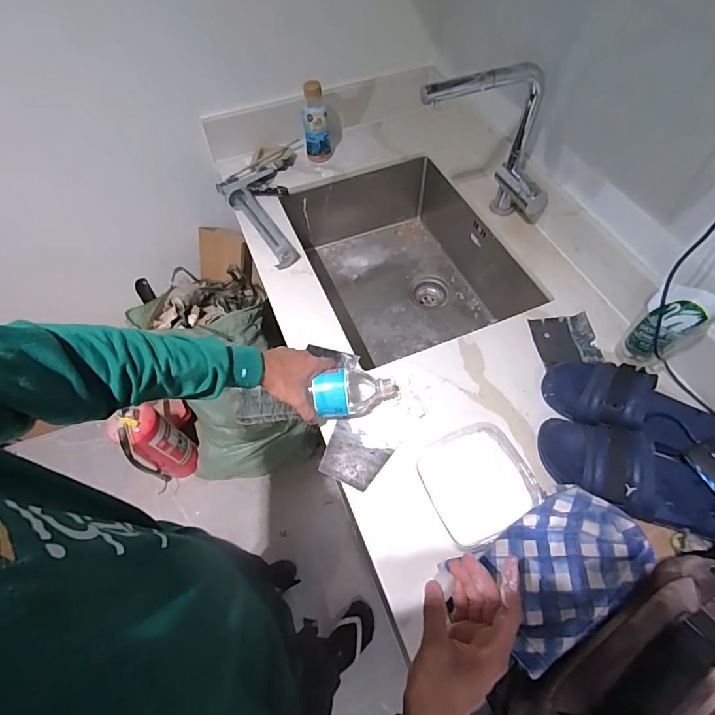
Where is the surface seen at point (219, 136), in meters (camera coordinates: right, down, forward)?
(-0.339, -0.541, 1.028)

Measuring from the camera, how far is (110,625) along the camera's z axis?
0.271 meters

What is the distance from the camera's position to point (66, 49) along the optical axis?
2.648 feet

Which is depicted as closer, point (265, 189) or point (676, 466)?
point (676, 466)

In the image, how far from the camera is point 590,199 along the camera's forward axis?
780 millimetres

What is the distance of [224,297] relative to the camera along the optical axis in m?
1.170

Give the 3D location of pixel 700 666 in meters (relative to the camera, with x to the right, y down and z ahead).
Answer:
(0.346, 0.312, 0.423)

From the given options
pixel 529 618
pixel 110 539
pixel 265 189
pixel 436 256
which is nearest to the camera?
pixel 110 539

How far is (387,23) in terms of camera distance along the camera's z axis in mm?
984

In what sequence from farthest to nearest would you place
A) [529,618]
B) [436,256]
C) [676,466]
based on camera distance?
[436,256], [676,466], [529,618]

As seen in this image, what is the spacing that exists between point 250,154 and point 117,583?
3.400ft

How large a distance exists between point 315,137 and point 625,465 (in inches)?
36.42

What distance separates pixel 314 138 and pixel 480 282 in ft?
1.786

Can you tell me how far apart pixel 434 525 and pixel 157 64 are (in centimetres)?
119.3

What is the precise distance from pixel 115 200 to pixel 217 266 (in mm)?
310

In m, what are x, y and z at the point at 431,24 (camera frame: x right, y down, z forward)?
(0.178, -0.799, 1.006)

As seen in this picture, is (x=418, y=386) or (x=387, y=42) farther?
(x=387, y=42)

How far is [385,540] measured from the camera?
1.968 feet

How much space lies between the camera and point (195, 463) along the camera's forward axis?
1.478 meters

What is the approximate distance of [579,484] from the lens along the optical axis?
59.6cm

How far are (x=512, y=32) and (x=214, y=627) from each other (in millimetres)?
1312

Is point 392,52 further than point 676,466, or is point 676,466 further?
point 392,52

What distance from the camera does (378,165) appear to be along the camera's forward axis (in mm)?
1067
